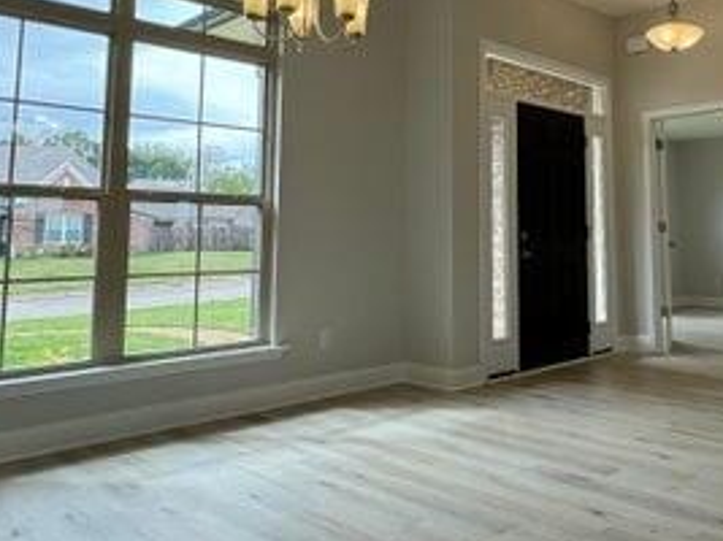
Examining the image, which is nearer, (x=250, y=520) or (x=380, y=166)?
(x=250, y=520)

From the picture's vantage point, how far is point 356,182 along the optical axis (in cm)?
480

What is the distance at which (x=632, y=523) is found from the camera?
247 cm

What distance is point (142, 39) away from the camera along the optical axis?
4.02 meters

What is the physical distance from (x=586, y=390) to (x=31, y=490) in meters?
3.03

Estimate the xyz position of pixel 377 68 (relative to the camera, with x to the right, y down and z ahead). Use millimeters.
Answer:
(150, -1460, 4873)

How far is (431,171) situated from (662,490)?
8.95 feet

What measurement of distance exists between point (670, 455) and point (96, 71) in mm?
3491

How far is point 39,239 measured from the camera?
3.82 meters

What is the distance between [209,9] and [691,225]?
8.15 meters

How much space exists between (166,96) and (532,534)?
3057 millimetres

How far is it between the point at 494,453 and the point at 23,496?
1921 millimetres

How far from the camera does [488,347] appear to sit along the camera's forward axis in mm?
4989

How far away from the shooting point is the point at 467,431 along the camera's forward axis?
3.75m

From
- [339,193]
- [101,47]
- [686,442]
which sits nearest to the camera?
[686,442]

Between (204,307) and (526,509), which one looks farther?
(204,307)

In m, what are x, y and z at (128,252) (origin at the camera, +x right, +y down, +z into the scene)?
(-1.17, -0.14, 4.05)

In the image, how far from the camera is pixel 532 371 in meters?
5.21

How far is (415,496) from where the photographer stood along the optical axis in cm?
290

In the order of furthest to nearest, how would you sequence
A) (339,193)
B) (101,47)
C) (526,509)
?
(339,193) > (101,47) > (526,509)

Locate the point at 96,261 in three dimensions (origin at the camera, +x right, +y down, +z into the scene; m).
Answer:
(-1.30, -0.10, 3.98)

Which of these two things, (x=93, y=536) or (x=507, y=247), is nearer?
(x=93, y=536)

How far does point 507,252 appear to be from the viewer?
5089 millimetres
